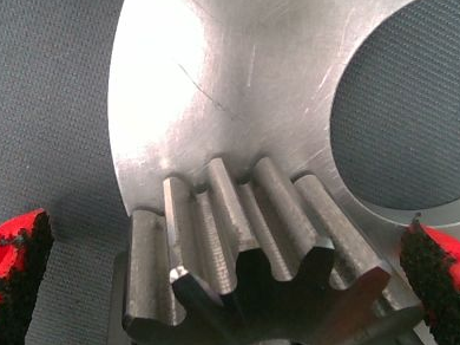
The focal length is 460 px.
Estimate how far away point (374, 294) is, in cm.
7.0
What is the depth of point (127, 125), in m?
0.094
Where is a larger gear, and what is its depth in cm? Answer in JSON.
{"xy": [254, 297], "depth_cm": 6.8}
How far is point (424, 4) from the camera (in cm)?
9.6
